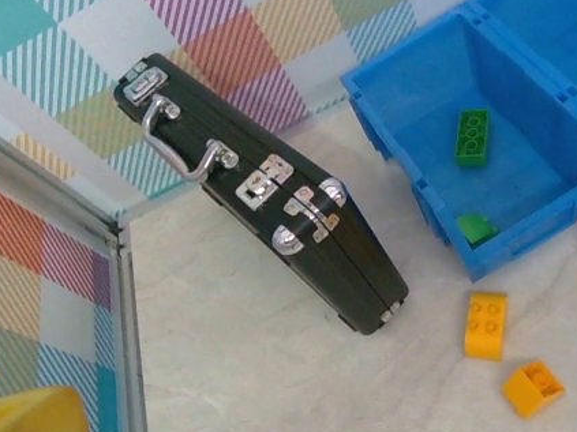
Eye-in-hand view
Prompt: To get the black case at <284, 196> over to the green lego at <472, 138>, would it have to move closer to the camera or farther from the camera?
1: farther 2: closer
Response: 1

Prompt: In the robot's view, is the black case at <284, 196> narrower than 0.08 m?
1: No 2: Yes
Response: 2

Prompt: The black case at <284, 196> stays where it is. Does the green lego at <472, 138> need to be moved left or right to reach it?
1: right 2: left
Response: 2

